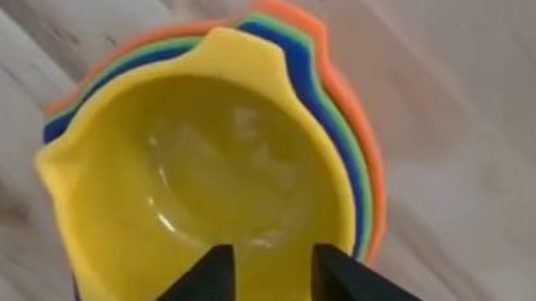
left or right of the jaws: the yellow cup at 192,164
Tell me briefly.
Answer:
Aligning the TCP with the yellow cup at 192,164 requires a shift to the left.
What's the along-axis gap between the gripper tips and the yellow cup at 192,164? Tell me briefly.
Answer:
The approach-axis offset between the TCP and the yellow cup at 192,164 is 4.9cm.
